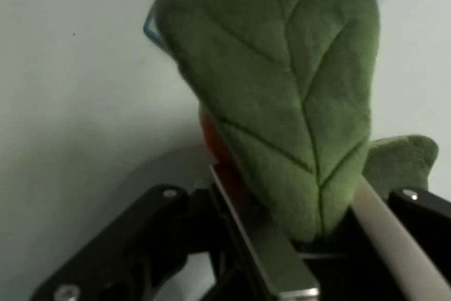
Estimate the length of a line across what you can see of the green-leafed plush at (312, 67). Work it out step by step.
True span ≈ 4.8 cm
Opposite edges: (216, 126), (379, 27)
Span in the image = √((379 − 216)² + (126 − 27)²) = 191 px
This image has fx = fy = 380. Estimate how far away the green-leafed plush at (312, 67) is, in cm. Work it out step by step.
Distance = focal length × true span / span in the image = 380 × 4.8 / 191 = 9.5 cm
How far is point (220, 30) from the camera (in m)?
0.094
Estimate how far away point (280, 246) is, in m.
0.087
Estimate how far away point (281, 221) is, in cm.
9.5
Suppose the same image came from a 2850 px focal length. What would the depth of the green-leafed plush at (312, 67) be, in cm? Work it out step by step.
Distance = focal length × true span / span in the image = 2850 × 4.8 / 191 = 71.6 cm
